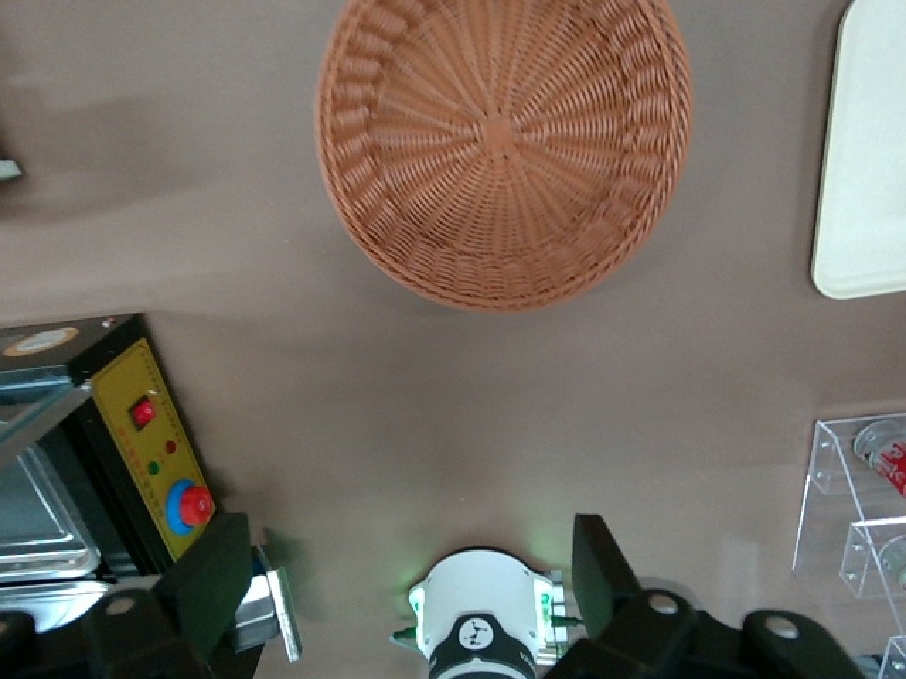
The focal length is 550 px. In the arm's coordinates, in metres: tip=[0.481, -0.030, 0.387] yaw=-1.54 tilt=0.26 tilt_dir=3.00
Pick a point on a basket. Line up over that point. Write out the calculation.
Basket: pixel (501, 143)
Where the gripper would land: (459, 234)
Gap right in the picture ~ 0.037 m
Gap up in the picture ~ 0.080 m
Picture right, in the arm's axes = (cos(yaw), sin(yaw)) = (cos(-1.54), sin(-1.54)) = (0.031, -1.000)
Picture up, in the arm's axes = (-sin(yaw), cos(yaw)) = (1.000, 0.031)
Move = gap right * picture right + gap up * picture up = 0.037 * (0.031, -1.000) + 0.080 * (1.000, 0.031) = (0.081, -0.035) m
Target = tip + move = (0.481, -0.030) + (0.081, -0.035) = (0.562, -0.065) m
Distance to move = sqrt(0.081**2 + (-0.035)**2) = 0.088 m
Already lined up (within 0.02 m)? 0.088 >= 0.02, so no
